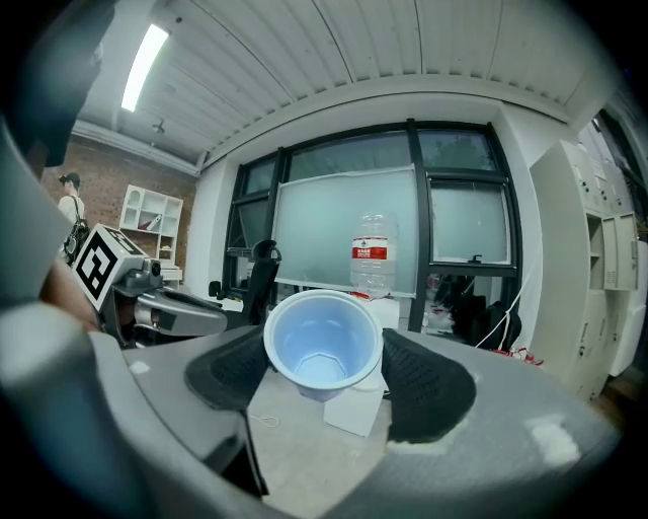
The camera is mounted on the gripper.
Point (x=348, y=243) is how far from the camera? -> 1.49 meters
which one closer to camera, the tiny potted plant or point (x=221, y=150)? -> I don't see a tiny potted plant.
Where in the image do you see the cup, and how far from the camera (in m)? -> (x=324, y=345), 0.11 meters
